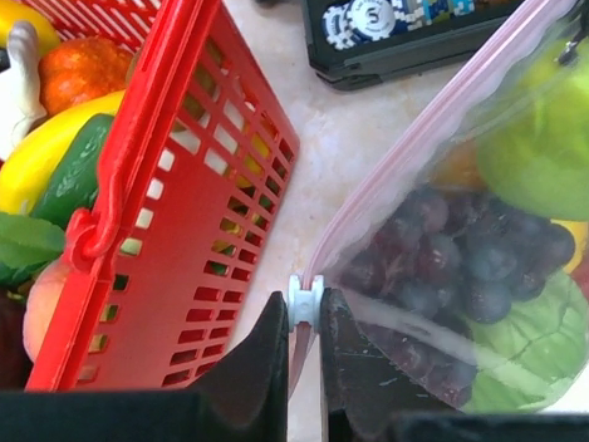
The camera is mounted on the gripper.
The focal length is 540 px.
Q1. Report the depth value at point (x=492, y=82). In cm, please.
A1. 13.9

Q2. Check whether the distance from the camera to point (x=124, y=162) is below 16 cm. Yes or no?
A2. No

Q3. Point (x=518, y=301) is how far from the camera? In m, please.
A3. 0.251

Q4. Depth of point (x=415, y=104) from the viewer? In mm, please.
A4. 434

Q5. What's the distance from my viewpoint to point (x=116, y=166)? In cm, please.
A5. 22.0

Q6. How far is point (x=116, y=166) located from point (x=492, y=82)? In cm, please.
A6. 14.8

